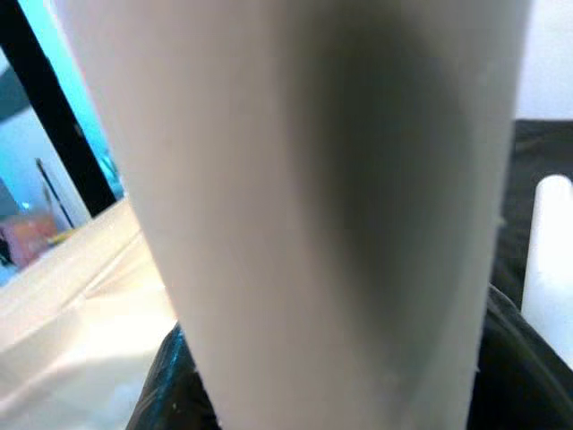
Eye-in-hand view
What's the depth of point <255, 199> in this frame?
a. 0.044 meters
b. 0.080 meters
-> a
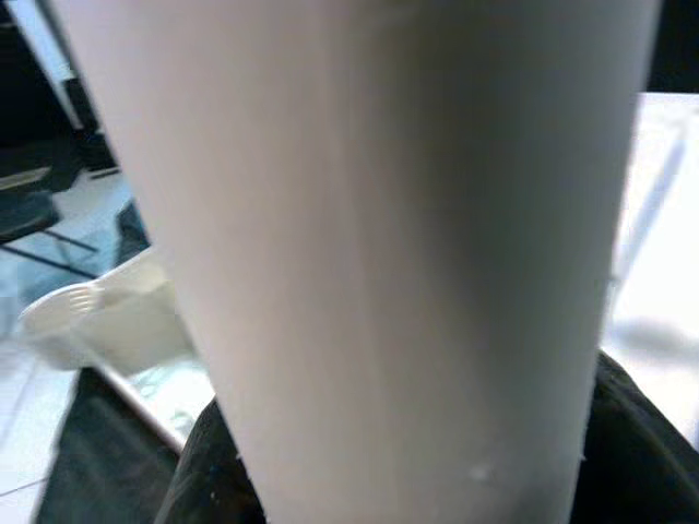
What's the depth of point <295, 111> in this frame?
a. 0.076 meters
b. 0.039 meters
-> b
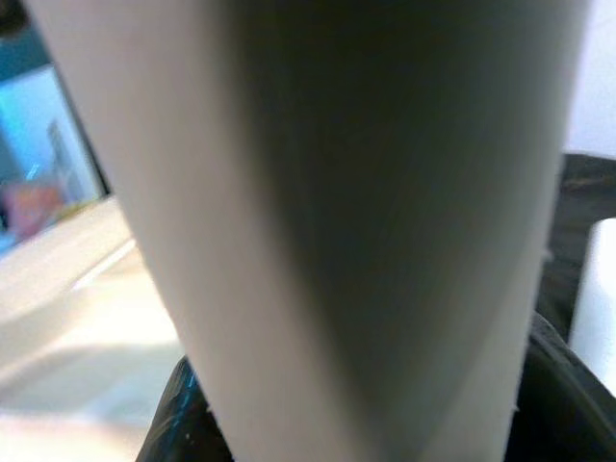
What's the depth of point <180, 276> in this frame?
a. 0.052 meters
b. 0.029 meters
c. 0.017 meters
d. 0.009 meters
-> a
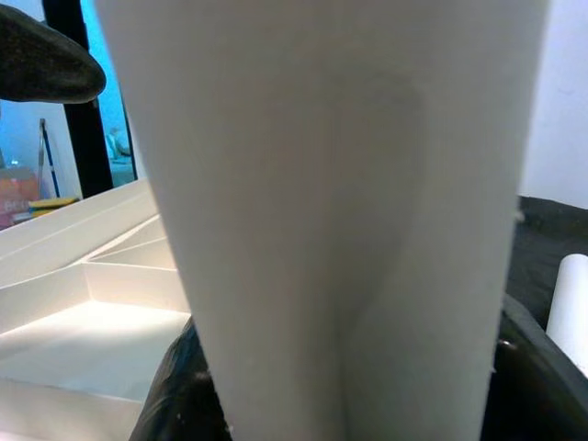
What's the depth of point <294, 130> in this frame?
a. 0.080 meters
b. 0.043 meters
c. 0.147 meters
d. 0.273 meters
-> b
